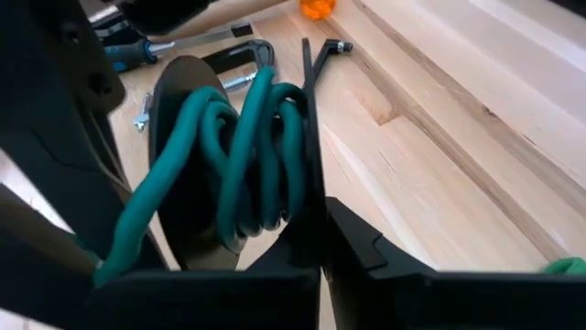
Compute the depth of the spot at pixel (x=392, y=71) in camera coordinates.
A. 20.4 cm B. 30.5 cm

B

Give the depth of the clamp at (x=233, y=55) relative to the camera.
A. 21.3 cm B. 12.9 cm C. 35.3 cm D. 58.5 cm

C

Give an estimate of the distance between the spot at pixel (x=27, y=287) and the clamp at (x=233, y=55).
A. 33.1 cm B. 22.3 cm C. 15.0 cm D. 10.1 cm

A

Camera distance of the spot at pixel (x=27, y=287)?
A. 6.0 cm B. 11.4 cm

A

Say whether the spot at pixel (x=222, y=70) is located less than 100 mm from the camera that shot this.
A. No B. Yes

A

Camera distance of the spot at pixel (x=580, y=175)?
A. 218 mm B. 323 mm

A

